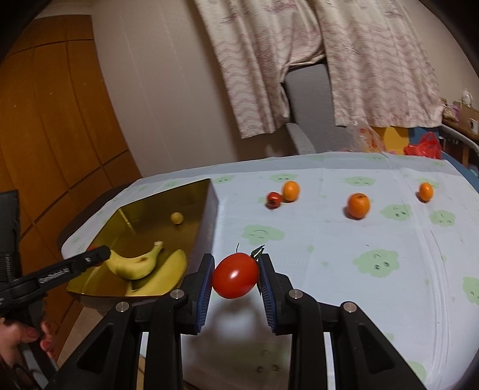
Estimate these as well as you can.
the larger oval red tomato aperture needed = 3 cm
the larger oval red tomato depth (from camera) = 10 cm
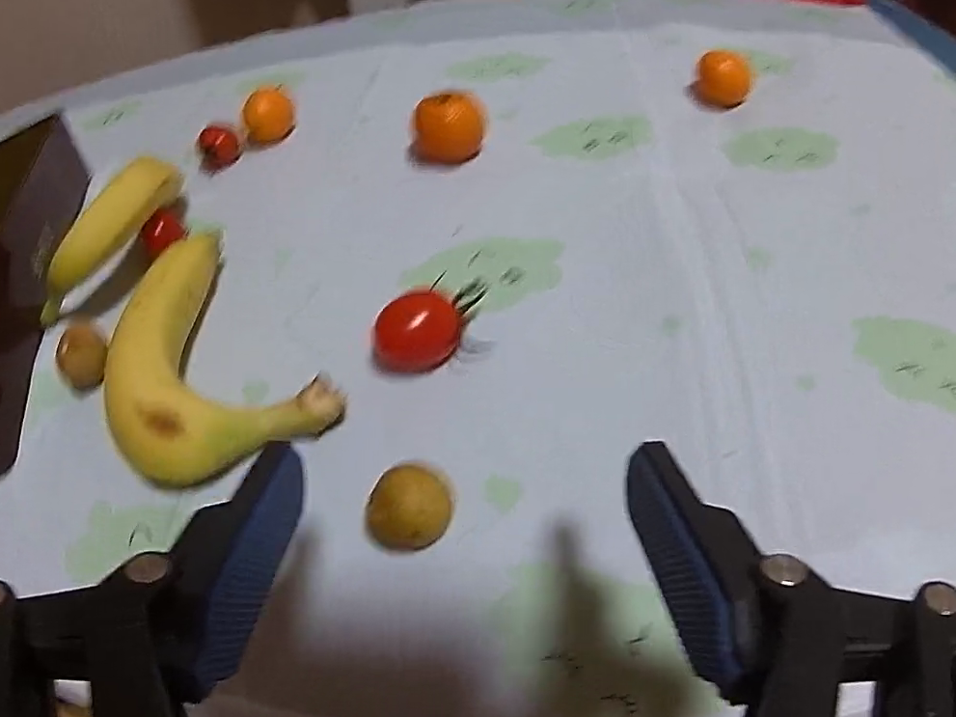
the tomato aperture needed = 3 cm
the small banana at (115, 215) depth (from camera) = 24 cm
